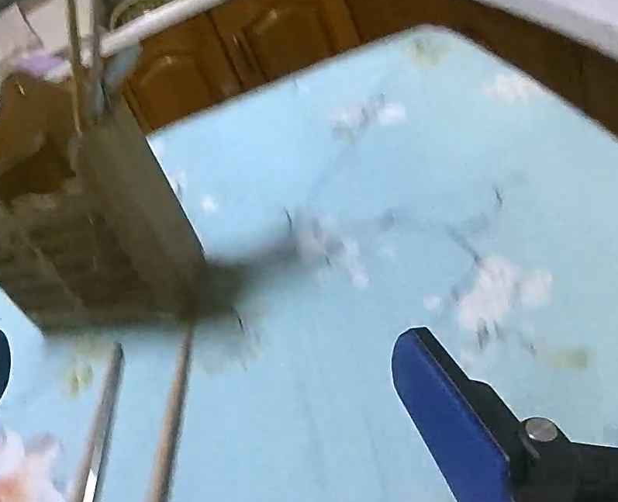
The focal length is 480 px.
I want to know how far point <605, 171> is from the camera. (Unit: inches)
10.6 in.
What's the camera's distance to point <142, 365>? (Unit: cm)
28.1 cm.
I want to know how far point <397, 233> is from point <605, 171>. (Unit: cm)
15.1 cm.
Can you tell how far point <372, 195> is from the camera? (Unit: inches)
13.2 in.
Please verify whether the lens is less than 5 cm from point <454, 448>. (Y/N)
N.
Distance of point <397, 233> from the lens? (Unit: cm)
29.9 cm.
